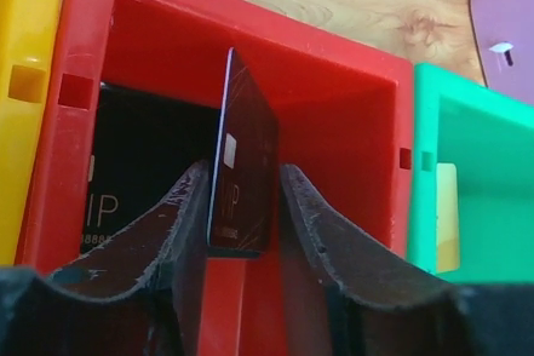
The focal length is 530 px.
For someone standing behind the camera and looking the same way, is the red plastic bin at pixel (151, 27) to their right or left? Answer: left
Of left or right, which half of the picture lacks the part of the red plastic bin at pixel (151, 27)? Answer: right
